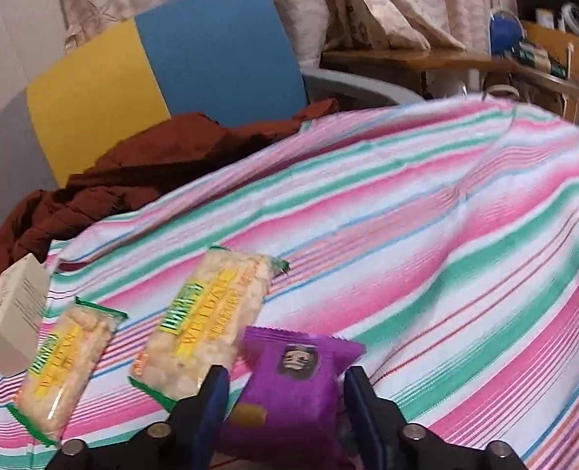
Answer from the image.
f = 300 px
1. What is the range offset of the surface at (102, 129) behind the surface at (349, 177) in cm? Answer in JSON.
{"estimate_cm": 41.7}
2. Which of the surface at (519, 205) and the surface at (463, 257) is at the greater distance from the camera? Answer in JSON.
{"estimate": "surface at (519, 205)"}
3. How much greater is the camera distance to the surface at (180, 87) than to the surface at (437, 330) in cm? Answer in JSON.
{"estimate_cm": 57.2}
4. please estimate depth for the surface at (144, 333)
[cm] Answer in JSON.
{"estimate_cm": 16.9}
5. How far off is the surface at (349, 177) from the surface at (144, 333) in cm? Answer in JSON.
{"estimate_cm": 19.8}
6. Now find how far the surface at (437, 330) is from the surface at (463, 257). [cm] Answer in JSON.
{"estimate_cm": 5.3}
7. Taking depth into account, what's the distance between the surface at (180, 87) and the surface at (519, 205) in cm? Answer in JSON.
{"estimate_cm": 77.8}
